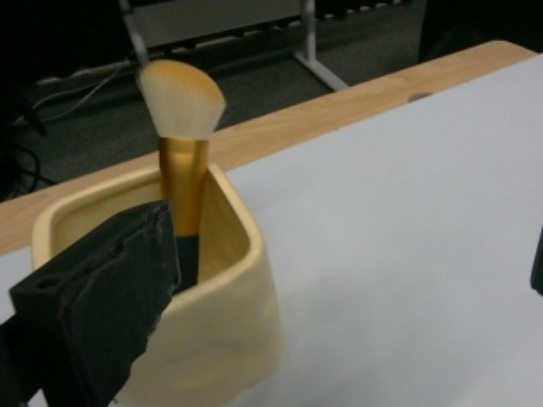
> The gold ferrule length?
1.7 inches
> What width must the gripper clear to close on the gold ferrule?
0.7 inches
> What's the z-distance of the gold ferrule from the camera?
6.5 inches
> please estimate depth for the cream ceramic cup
6.1 inches
